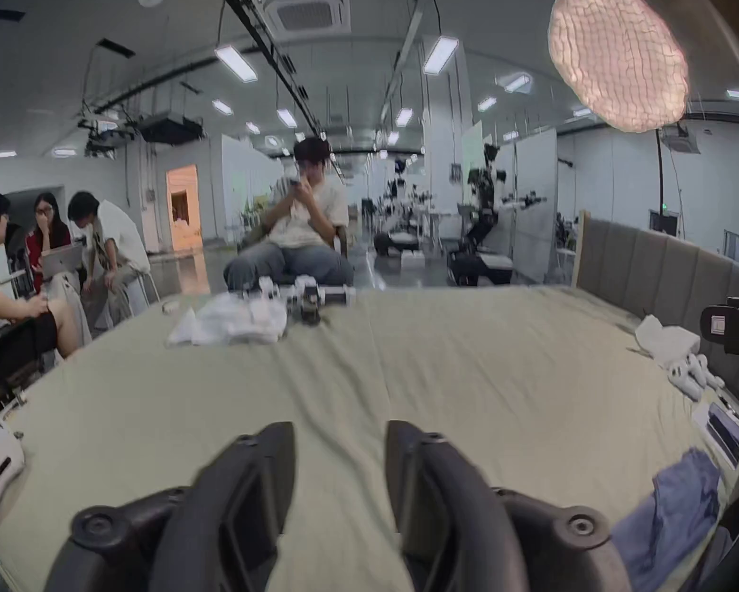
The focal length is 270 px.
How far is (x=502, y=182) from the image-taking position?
2.32 m

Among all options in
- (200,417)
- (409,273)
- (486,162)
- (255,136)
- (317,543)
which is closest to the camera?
(317,543)

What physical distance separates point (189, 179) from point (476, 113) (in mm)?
7749

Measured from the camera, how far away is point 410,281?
2.97 m

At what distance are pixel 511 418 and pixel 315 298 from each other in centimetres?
57.7

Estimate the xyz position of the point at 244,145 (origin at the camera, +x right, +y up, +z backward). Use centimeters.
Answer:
(-344.3, 439.7, -637.7)

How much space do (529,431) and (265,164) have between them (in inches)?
334.43

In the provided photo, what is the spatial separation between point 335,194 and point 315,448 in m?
1.48

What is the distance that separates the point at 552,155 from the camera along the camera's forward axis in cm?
219.6

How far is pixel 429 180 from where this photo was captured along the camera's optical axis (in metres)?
5.49

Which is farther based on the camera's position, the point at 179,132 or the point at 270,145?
the point at 270,145

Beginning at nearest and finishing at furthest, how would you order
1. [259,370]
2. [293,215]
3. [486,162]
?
[259,370] → [293,215] → [486,162]

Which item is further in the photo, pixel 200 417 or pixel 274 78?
pixel 274 78

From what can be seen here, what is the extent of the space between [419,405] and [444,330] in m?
0.32

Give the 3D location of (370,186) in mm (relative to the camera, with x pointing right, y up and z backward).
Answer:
(80, 2977, -6990)

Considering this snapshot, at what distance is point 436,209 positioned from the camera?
395.6cm

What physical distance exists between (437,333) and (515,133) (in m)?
7.96

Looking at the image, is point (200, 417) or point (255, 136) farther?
point (255, 136)

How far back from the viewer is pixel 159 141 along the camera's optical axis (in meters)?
4.64

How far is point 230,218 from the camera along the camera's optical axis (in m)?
6.08

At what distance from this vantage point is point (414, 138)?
21.609 feet

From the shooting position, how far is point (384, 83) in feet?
18.55

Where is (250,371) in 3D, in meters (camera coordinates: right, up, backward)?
(-0.246, -0.157, -0.507)
